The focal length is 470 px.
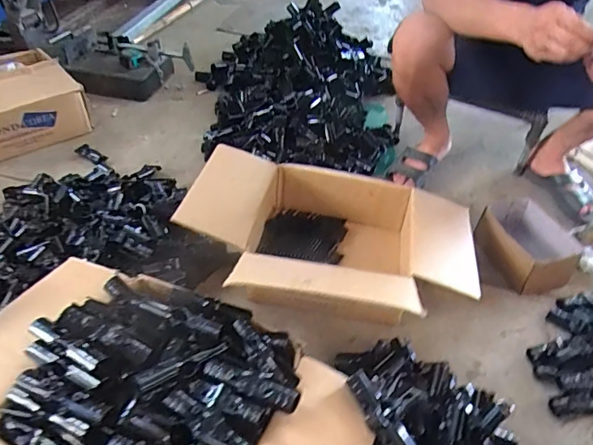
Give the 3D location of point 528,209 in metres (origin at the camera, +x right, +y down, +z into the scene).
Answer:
(0.556, -0.030, 1.104)

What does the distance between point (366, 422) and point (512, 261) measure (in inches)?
22.85

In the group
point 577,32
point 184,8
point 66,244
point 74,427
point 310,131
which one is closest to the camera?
point 74,427

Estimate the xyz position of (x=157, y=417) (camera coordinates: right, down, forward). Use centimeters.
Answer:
(-16.8, 23.8, 58.7)

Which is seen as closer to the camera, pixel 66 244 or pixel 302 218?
pixel 66 244

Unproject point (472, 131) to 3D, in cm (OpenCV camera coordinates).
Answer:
(54.6, -28.3, 143.6)

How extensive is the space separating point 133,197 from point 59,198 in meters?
0.146

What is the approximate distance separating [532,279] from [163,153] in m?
0.948

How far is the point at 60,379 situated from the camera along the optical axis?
2.033 feet

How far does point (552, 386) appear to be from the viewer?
82.5 centimetres

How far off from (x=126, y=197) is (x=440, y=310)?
70.3 cm

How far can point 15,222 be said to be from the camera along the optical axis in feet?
3.212

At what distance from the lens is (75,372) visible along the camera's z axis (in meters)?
0.618

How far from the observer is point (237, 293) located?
908mm

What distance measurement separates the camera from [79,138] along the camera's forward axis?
131.9 cm

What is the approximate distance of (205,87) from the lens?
1.582 m

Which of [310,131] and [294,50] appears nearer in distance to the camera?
[310,131]

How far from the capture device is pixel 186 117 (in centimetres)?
141.9

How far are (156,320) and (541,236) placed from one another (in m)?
0.886

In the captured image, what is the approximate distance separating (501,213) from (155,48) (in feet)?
3.800

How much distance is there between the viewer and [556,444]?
764 millimetres

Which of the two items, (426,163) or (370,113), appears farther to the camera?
(370,113)

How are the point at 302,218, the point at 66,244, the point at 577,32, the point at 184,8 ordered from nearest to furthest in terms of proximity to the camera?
the point at 577,32 → the point at 66,244 → the point at 302,218 → the point at 184,8
